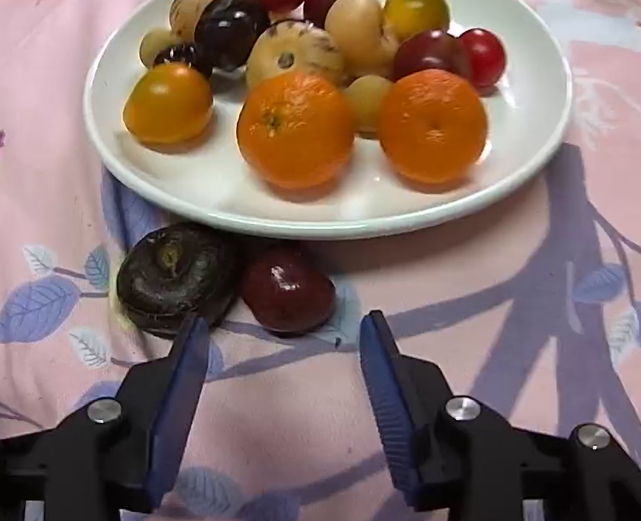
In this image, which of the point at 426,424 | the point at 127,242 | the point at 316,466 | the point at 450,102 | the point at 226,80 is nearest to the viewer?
the point at 426,424

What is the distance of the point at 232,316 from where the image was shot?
167mm

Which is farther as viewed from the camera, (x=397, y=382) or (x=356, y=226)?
(x=356, y=226)

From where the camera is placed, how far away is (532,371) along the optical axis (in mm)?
149

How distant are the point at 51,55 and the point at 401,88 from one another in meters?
0.278

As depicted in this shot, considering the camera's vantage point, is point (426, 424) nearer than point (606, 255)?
Yes

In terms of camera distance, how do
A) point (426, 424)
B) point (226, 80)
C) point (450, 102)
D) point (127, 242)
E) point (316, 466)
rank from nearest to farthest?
point (426, 424)
point (316, 466)
point (450, 102)
point (127, 242)
point (226, 80)

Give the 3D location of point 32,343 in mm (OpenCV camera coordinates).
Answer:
(-117, 38, 158)

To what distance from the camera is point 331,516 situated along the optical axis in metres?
0.128

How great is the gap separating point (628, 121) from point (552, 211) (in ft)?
0.318

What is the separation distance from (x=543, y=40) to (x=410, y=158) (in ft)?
0.409

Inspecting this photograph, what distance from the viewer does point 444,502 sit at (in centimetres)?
7.3

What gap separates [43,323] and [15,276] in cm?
3.4

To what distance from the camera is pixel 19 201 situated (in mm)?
202

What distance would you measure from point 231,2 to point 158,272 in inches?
5.99

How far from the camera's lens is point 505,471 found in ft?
0.217

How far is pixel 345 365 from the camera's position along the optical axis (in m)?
0.156

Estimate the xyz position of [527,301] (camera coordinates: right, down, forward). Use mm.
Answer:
(80, 17, 163)

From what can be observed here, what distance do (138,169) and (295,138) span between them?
2.81 inches

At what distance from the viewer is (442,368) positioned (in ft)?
0.502

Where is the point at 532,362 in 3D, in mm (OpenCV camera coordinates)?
(78, 39, 151)

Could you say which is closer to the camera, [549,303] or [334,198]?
[549,303]

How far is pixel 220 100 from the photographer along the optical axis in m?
0.223
